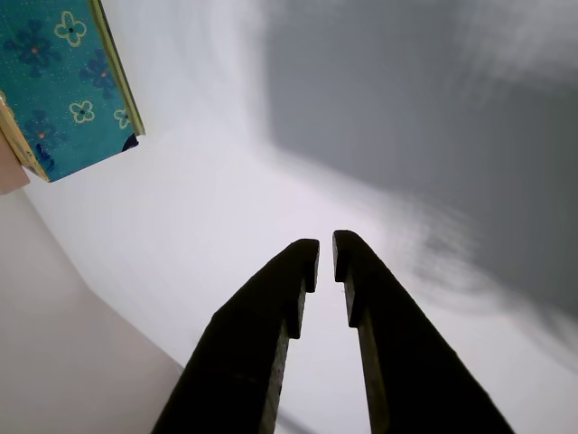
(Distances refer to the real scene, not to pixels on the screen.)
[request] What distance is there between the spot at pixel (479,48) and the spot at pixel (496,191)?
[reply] Roughly 4.4 centimetres.
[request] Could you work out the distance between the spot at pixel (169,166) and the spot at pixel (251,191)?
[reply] Roughly 5.6 centimetres.
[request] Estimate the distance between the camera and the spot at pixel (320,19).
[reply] Roughly 15.0 centimetres.
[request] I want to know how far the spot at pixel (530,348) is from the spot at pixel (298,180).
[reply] Roughly 10.9 centimetres.
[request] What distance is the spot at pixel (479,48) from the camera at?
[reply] Roughly 12.9 centimetres.
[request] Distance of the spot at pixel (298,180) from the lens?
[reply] Roughly 18.9 centimetres.
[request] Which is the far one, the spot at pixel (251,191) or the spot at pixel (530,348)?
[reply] The spot at pixel (251,191).
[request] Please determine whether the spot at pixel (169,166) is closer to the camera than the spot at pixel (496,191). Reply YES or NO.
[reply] NO.
